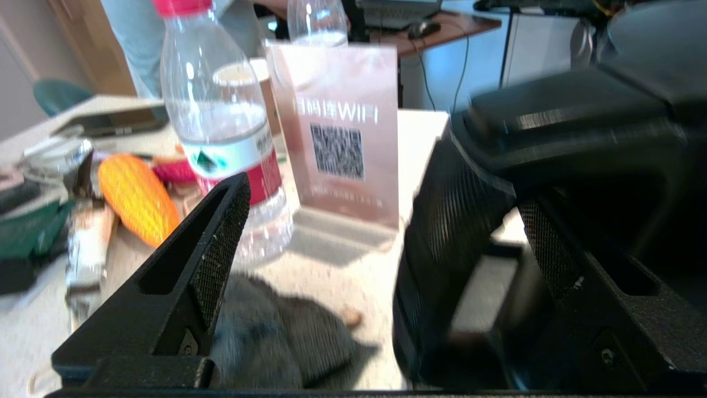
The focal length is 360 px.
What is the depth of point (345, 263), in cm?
29.9
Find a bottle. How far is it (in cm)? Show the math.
Location: (212, 94)
Endpoints: (180, 139), (266, 114)
Span in pixels = √((266 − 180)² + (139 − 114)²) = 90 px
Physical span ≈ 5.9 cm
Distance = focal length × physical span / span in pixels = 360 × 5.9 / 90 = 23.6 cm
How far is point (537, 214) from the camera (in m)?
0.100
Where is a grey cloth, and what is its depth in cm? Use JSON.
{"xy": [285, 347], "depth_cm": 20.9}
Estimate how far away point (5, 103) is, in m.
1.360
